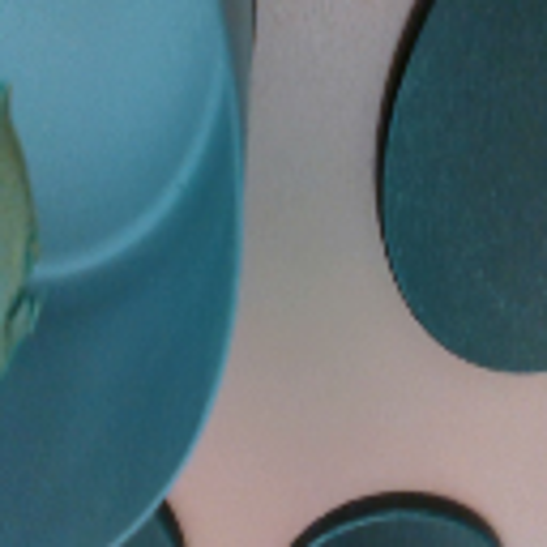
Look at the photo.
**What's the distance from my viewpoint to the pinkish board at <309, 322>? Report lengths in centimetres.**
11.1

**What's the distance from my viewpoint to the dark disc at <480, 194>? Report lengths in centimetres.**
10.0

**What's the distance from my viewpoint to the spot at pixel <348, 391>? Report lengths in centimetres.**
11.7

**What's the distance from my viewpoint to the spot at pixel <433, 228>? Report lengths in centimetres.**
10.2

